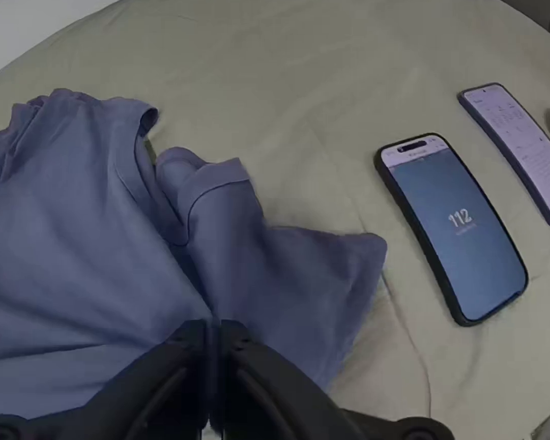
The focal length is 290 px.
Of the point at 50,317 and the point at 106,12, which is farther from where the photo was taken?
the point at 106,12

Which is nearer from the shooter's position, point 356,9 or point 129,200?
point 129,200

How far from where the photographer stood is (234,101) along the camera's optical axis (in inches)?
10.56

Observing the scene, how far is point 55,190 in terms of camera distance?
0.733 ft

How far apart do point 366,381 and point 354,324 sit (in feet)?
0.119

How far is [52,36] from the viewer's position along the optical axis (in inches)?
24.06

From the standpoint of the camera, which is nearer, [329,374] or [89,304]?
[329,374]

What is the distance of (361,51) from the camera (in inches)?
11.53

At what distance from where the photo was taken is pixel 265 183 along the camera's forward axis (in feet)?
0.728

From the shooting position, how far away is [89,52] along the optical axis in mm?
409

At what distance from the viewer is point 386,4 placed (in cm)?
34.7

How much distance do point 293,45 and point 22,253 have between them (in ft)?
1.232

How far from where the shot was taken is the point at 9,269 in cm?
19.2

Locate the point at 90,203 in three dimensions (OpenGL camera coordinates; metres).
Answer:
(-0.158, 0.012, -0.214)

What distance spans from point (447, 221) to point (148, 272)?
0.701ft

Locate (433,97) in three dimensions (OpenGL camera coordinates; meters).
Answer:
(0.167, 0.118, -0.255)

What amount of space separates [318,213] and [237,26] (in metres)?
0.319

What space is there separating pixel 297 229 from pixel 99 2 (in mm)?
1035

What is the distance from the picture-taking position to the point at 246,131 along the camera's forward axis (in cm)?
24.7

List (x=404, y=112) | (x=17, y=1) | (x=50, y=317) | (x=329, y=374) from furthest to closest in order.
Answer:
(x=17, y=1) > (x=404, y=112) > (x=50, y=317) > (x=329, y=374)

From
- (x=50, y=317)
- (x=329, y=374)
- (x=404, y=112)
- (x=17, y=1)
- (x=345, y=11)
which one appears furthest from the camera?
(x=17, y=1)

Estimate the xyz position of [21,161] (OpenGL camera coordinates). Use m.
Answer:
(-0.304, 0.068, -0.252)

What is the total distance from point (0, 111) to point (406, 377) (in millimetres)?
719
